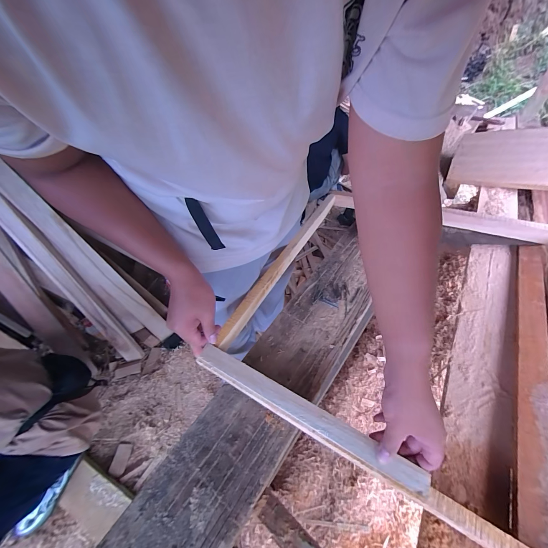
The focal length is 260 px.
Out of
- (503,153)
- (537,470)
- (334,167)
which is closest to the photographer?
(537,470)

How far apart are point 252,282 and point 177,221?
0.214 meters

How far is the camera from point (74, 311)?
1.375 meters

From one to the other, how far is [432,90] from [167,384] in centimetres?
124.8

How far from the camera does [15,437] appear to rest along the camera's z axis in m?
0.689

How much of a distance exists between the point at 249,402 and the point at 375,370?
2.019 feet

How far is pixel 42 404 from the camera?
0.726 meters

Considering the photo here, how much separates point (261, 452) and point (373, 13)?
54.8 centimetres

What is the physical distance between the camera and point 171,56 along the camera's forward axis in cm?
18.2

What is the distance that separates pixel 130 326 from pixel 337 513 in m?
1.062

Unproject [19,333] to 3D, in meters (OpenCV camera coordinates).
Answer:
(-1.166, 0.275, 1.172)

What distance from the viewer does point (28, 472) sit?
67.4 cm

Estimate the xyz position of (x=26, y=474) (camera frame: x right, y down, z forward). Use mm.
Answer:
(-648, 525, 669)

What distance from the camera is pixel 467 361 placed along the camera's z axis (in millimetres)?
473

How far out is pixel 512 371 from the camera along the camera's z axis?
44.5 cm

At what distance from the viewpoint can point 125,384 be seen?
1118 millimetres

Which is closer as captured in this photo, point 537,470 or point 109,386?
point 537,470

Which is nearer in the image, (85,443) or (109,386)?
(85,443)

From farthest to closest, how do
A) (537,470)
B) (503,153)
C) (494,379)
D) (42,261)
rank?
(42,261)
(503,153)
(494,379)
(537,470)

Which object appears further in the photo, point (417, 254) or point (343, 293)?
point (343, 293)

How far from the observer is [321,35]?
0.207 meters

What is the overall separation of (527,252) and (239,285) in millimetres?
669

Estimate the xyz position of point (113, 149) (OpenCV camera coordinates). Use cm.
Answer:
(-15.3, -11.8, 24.4)
